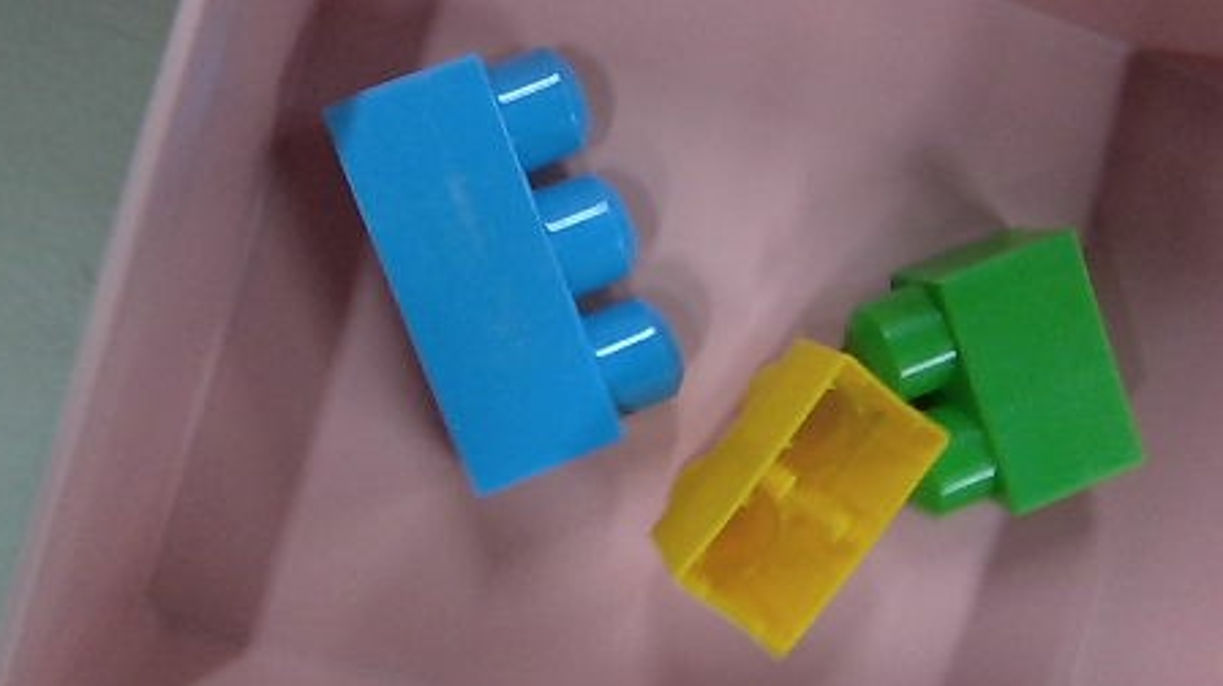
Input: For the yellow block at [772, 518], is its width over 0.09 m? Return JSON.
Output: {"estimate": false}
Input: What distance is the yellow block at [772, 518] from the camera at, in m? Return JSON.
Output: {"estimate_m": 0.293}
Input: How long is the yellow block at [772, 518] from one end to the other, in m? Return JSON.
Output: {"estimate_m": 0.062}
